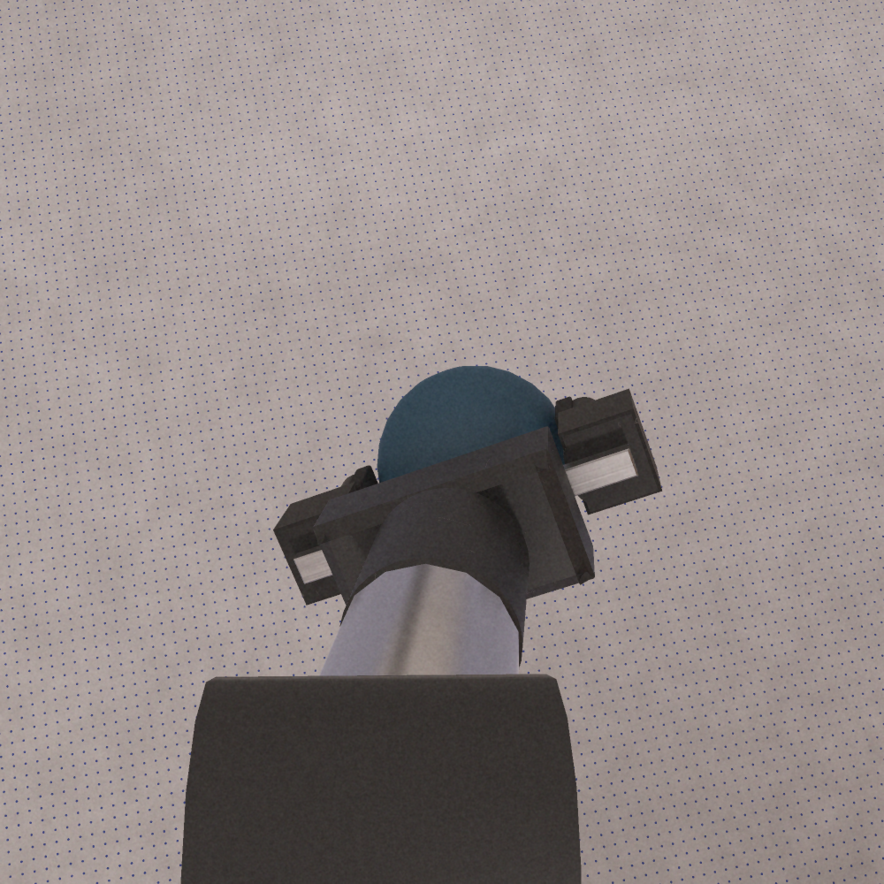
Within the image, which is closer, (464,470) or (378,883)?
(378,883)

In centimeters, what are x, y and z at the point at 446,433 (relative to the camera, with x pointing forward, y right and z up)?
(36.7, 0.2, 0.3)

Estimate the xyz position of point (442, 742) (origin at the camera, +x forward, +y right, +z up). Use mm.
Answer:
(182, 0, -47)

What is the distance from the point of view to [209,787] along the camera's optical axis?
17.5 centimetres

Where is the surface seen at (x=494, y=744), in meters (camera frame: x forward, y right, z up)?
(0.182, 0.008, -0.047)

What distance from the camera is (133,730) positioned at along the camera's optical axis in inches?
49.35

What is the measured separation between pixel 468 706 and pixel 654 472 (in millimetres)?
168

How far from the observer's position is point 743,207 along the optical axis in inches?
60.26

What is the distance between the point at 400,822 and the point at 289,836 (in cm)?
1.7

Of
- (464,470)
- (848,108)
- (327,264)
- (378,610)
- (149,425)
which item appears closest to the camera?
(378,610)

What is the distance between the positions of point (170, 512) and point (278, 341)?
24.8cm

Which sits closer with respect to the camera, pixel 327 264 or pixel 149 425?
pixel 149 425

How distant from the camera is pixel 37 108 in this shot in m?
1.53

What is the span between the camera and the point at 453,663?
220 millimetres

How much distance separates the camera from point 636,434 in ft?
1.11

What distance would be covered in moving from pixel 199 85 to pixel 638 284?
2.103 feet

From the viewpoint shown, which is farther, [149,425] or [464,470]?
[149,425]

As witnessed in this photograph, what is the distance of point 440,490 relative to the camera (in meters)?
0.31

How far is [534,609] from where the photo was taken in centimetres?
132.4

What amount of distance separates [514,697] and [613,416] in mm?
160

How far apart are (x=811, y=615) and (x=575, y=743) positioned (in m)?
0.32

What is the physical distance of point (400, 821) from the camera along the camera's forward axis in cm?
17.4

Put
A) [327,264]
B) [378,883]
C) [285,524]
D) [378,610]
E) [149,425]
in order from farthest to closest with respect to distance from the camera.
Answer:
1. [327,264]
2. [149,425]
3. [285,524]
4. [378,610]
5. [378,883]
